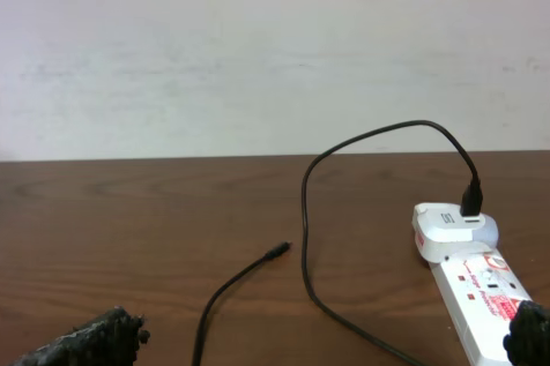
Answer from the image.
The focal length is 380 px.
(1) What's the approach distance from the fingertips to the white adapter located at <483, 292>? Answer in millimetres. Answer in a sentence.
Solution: In the gripper's forward direction, the gap from the tips to the white adapter located at <483, 292> measures 179 mm.
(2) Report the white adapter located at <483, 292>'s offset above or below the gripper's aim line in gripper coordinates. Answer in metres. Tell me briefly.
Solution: Shift 0.121 m down.
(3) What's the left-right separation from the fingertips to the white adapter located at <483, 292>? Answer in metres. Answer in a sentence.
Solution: Laterally, the white adapter located at <483, 292> lies away from the gripper tips by 0.138 m right.
